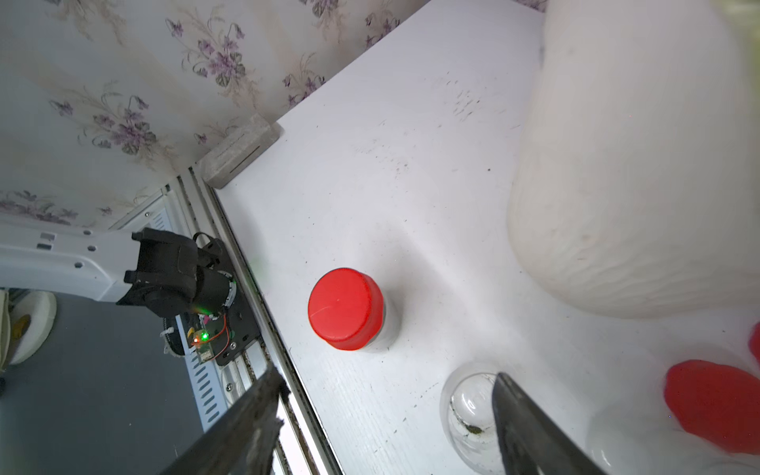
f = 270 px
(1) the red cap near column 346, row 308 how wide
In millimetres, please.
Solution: 73 millimetres
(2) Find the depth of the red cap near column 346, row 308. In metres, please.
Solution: 0.242 metres
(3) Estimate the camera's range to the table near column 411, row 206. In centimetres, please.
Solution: 41.9 centimetres
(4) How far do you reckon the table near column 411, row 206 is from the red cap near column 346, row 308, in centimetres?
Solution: 22.0 centimetres
